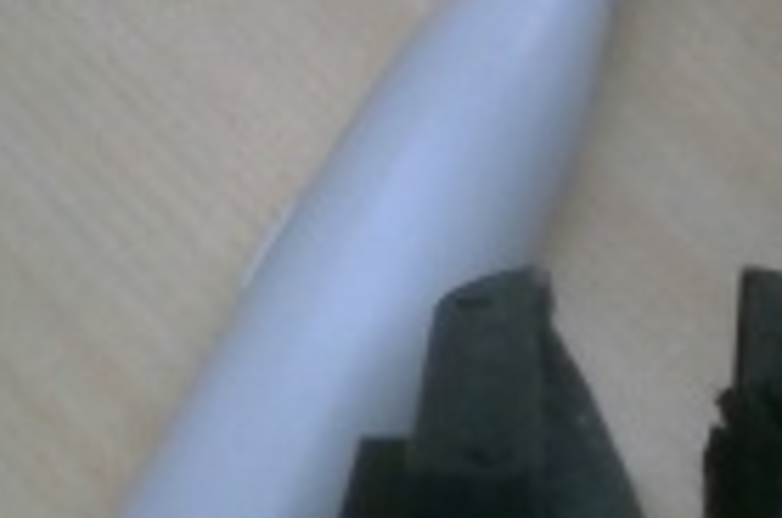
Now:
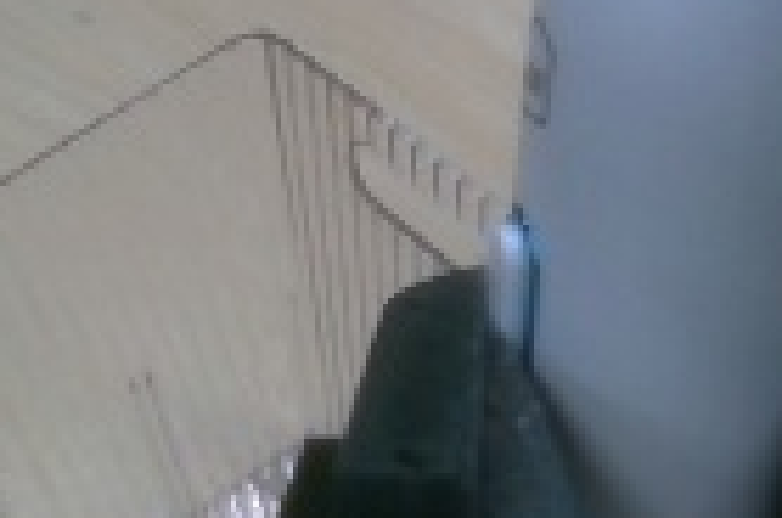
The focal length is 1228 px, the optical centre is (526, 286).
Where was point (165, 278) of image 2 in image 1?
out of view
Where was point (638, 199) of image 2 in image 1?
moved
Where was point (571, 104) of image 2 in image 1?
moved
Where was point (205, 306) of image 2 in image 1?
out of view
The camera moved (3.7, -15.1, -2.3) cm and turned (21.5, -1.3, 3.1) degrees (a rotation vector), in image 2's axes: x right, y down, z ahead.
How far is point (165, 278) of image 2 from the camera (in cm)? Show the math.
In image 1: out of view, so can't triangulate
Depth ≈ 24.4 cm
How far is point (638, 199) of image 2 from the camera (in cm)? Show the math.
In image 1: it moved, so can't triangulate
Depth ≈ 8.2 cm
